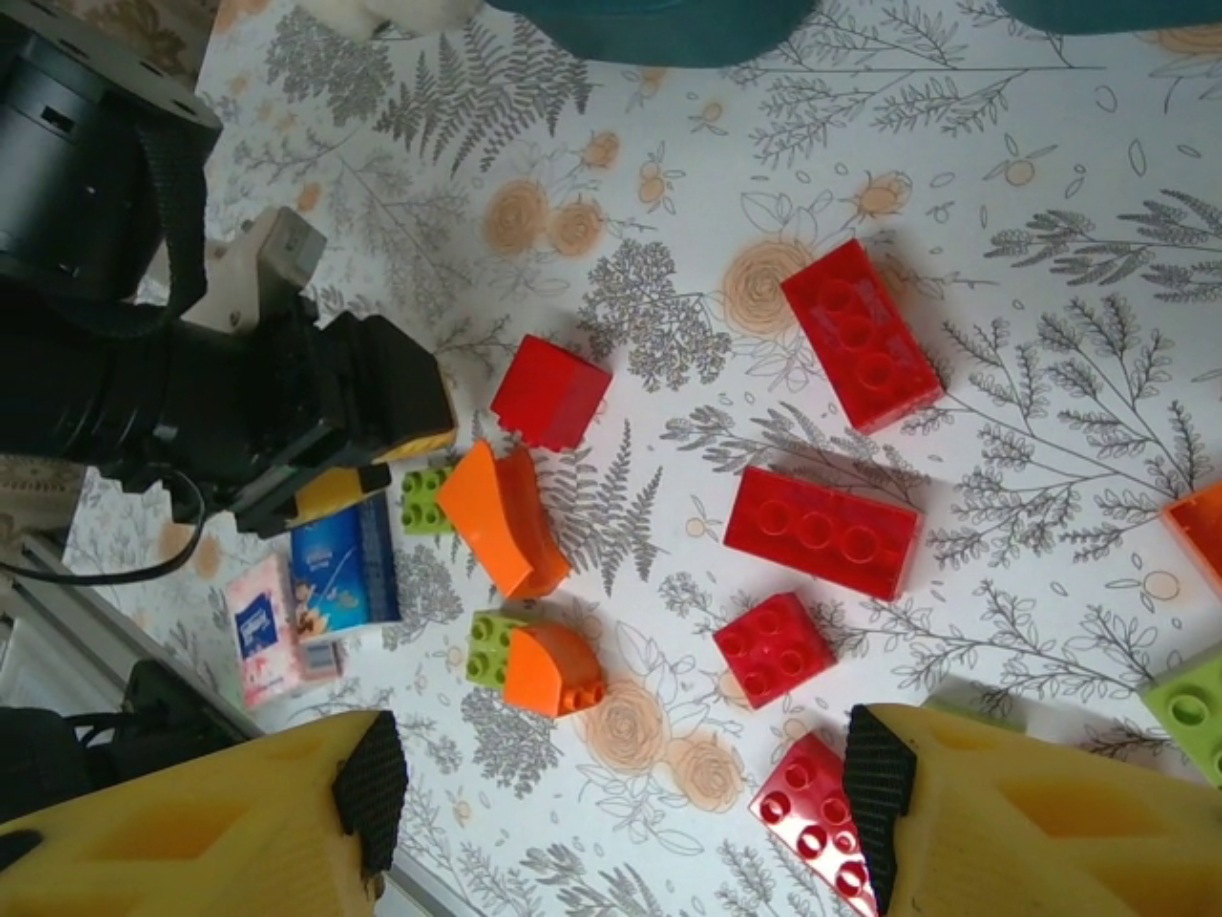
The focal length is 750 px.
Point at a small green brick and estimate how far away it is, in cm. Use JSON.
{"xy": [422, 514], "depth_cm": 36.3}
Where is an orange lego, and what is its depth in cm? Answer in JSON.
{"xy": [489, 505], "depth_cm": 32.8}
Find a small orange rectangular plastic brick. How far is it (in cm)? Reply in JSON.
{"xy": [1194, 520], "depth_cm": 21.0}
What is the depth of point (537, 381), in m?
0.324
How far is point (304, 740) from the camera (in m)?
0.080
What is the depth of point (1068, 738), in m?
0.237
